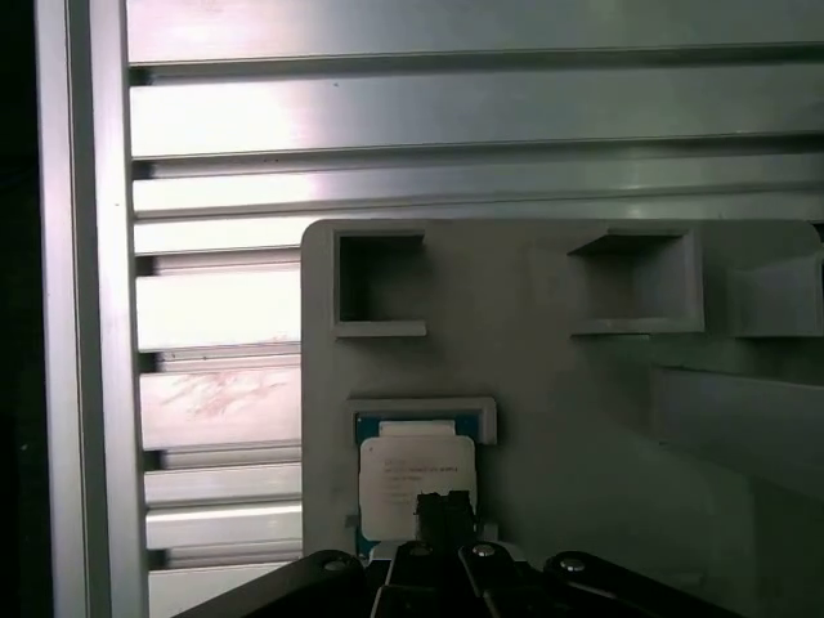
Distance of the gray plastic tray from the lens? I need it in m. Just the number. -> 0.207
